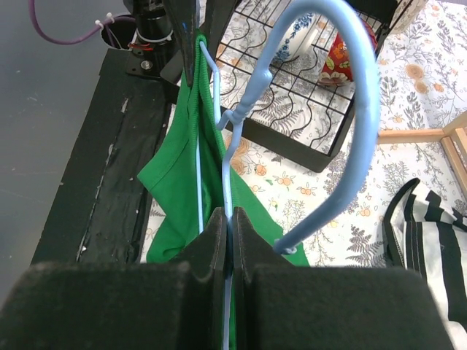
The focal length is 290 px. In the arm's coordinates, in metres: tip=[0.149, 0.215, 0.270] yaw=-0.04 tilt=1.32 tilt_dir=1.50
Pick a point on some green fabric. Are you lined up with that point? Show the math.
Green fabric: at (179, 182)
Where the gripper would land if lowered straight down: (210, 275)
Gap right in the picture ≈ -0.041 m
Gap up in the picture ≈ 0.083 m
Picture right, in the arm's axes = (cos(yaw), sin(yaw)) = (cos(-0.04), sin(-0.04)) = (0.999, -0.040)
Picture up, in the arm's axes = (-sin(yaw), cos(yaw)) = (0.040, 0.999)
Move = gap right * picture right + gap up * picture up = -0.041 * (0.999, -0.040) + 0.083 * (0.040, 0.999) = (-0.038, 0.085) m
Target = tip + move = (0.149, 0.215) + (-0.038, 0.085) = (0.111, 0.300) m
Distance to move = sqrt((-0.038)^2 + 0.085^2) = 0.093 m
Lined up (within 0.02 m)? 0.093 >= 0.02, so no
